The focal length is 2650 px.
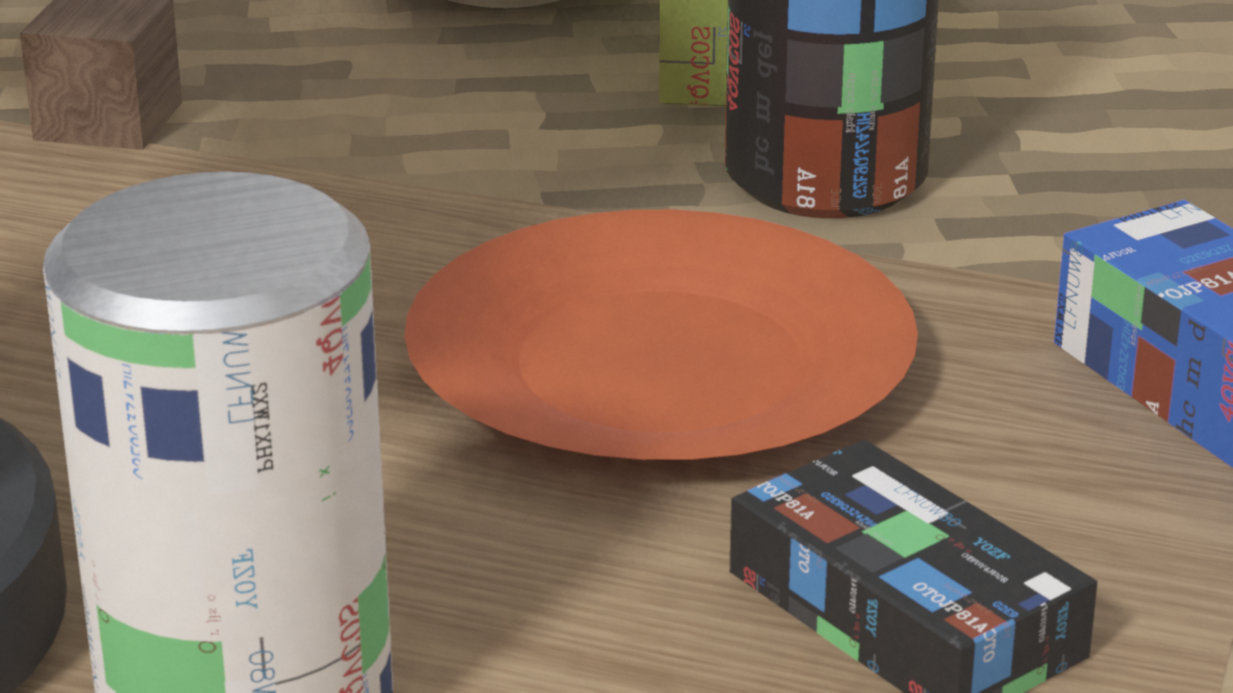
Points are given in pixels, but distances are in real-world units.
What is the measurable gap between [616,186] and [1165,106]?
194 millimetres

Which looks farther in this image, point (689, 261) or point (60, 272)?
point (689, 261)

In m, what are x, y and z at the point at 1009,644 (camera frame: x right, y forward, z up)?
(0.088, 0.593, -0.067)

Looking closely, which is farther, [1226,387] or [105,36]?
[105,36]

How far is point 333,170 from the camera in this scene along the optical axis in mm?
846

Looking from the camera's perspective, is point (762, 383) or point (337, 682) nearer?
point (337, 682)

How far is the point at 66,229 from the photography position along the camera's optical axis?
54.1cm

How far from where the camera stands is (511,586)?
0.643 metres

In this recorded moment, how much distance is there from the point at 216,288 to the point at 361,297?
0.032 meters

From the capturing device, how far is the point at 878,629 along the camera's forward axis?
0.605m

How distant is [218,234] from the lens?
0.539 m

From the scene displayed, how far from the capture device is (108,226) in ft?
1.779

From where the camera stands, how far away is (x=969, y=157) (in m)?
0.854

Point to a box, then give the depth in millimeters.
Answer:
[910,577], 606 millimeters

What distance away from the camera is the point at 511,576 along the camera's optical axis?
64.7cm

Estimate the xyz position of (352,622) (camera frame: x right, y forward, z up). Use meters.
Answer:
(-0.056, 0.564, -0.059)

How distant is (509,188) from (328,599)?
29.9cm

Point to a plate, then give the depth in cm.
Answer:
[661,334], 74.4 cm

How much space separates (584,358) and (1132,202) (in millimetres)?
200
